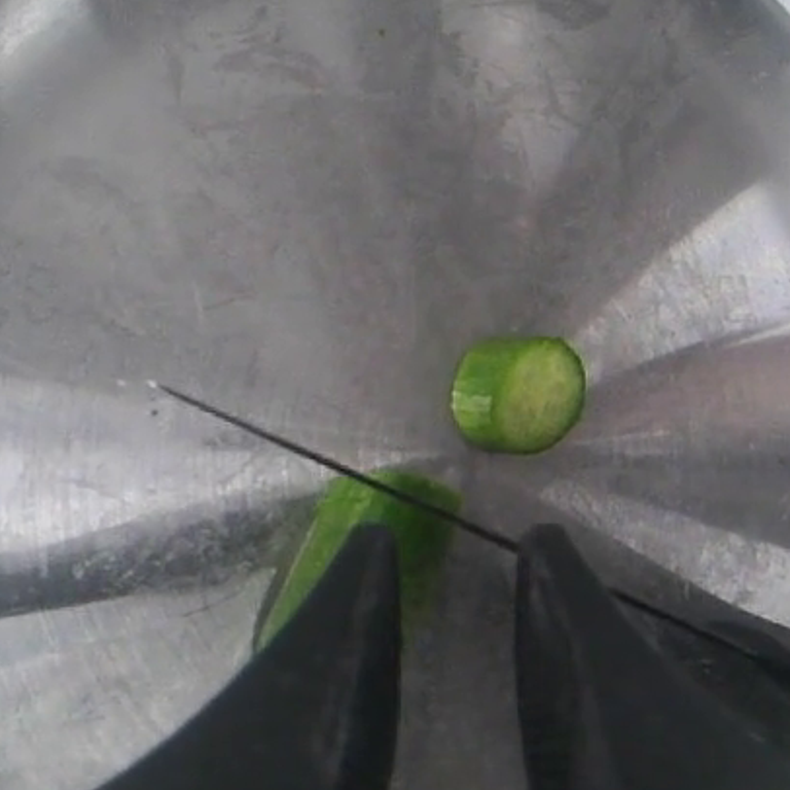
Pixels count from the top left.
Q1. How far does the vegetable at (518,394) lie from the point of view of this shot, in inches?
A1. About 7.0 in

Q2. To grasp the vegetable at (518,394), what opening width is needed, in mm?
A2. About 27 mm

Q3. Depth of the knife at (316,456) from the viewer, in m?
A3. About 0.171 m

